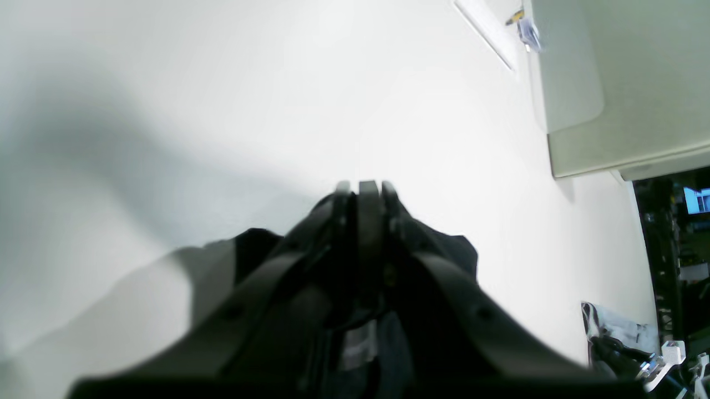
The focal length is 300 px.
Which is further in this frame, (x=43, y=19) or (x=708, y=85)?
(x=708, y=85)

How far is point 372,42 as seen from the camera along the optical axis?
0.951 ft

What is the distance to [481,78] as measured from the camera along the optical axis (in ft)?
1.353

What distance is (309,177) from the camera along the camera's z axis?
21.6 centimetres

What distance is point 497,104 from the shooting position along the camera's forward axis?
42.6cm

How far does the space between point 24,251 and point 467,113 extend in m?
0.394

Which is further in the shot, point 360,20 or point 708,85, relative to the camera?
point 708,85

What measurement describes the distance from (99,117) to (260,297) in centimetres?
15.2

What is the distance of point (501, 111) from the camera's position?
429 mm

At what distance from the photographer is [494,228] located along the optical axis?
359 millimetres

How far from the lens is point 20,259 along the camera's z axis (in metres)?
0.125

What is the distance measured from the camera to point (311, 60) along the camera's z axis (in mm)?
240

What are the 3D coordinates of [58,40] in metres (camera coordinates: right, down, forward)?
(-0.151, -0.081, 0.147)

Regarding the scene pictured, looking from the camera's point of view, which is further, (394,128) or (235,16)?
(394,128)

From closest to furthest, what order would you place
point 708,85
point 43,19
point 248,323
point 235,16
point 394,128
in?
point 248,323 < point 43,19 < point 235,16 < point 394,128 < point 708,85

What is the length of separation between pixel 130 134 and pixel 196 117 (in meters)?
0.035

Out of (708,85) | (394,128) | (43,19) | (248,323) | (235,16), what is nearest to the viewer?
(248,323)

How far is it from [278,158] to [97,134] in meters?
0.094

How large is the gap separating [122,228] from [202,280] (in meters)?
0.046

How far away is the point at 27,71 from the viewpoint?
0.450 feet

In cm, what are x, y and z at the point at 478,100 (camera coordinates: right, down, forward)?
(15.5, -13.6, 39.7)

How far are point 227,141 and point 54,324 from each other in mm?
119

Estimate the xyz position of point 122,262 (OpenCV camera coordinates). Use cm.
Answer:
(-11.6, 2.9, 14.6)
